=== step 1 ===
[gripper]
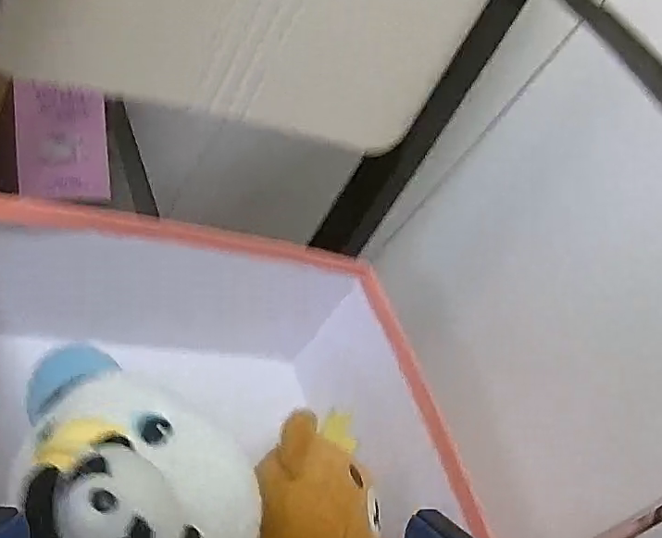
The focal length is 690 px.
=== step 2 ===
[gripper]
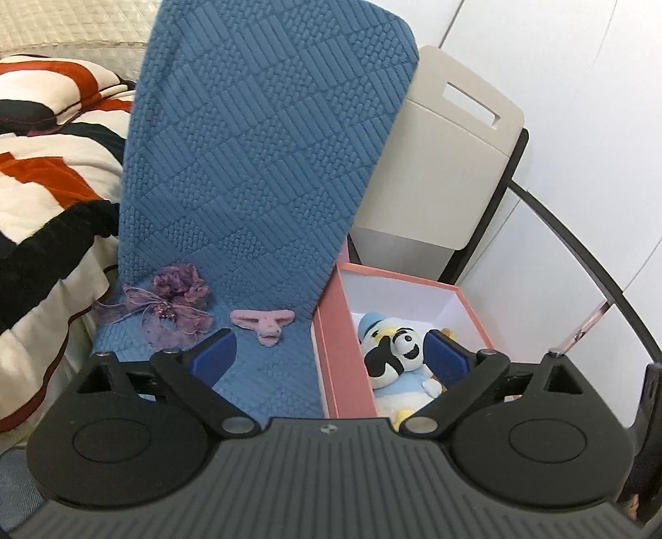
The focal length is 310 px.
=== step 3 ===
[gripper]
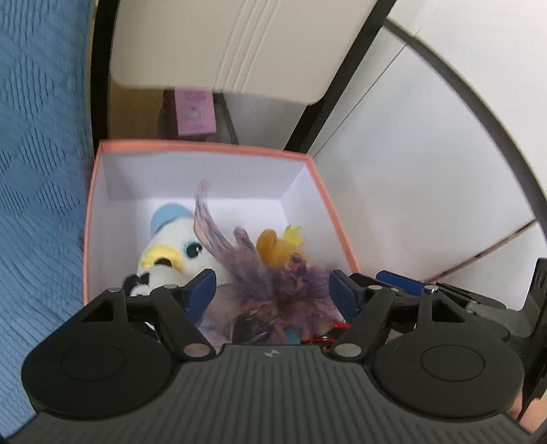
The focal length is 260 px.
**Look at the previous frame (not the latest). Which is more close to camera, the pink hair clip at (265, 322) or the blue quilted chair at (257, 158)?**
the blue quilted chair

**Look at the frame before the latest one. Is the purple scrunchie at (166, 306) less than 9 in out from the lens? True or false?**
false

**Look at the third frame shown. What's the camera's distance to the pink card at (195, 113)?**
31.0 in

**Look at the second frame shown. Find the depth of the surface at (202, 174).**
16.1 in

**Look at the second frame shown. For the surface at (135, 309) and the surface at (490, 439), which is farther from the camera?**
the surface at (135, 309)

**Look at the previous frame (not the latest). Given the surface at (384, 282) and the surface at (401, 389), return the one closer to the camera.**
the surface at (401, 389)

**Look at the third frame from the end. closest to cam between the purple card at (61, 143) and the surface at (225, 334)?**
the surface at (225, 334)

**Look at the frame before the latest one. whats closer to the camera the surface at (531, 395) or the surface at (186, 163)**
the surface at (531, 395)

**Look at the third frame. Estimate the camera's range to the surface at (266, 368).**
2.2 in

